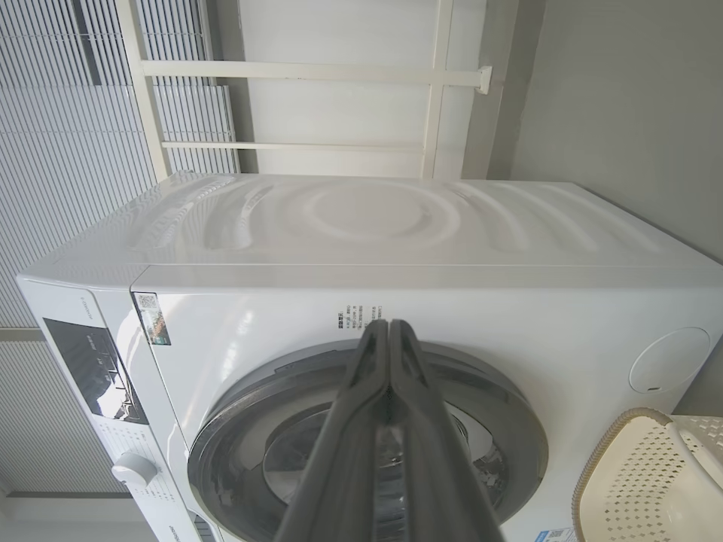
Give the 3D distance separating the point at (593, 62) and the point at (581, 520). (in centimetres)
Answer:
85.2 centimetres
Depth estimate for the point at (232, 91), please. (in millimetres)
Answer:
1184 millimetres
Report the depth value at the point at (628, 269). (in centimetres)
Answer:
43.5 centimetres
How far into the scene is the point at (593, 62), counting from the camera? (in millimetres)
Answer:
747 millimetres
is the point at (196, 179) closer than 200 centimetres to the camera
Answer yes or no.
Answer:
yes
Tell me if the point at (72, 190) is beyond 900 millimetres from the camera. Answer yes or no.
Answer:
yes
